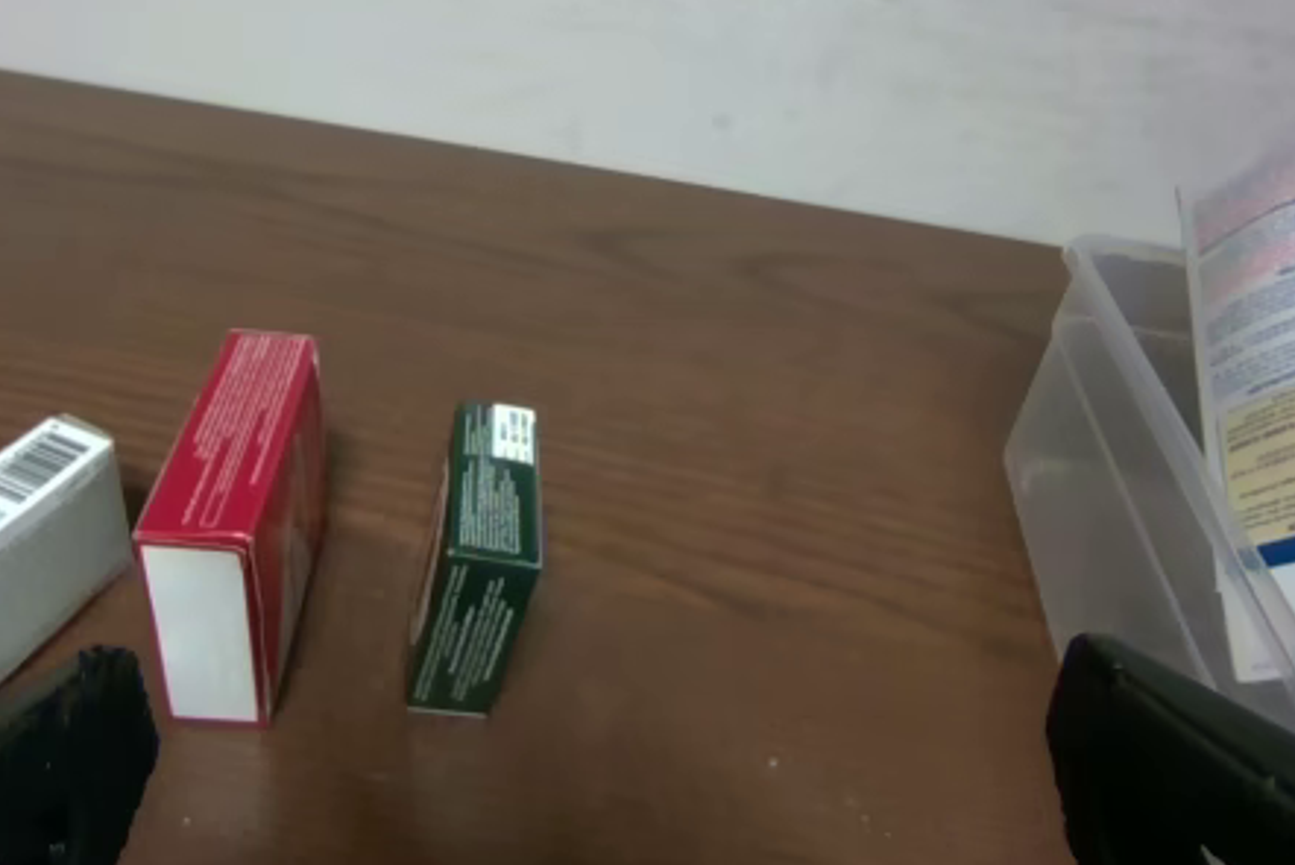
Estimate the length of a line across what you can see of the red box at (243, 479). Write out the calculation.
Actual size ≈ 10.9 cm
Endpoints: (179, 717), (282, 335)
Apparent size = sqrt((282 - 179)^2 + (717 - 335)^2) = 396 px
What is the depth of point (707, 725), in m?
0.28
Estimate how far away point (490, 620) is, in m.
0.25
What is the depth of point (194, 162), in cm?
54.2
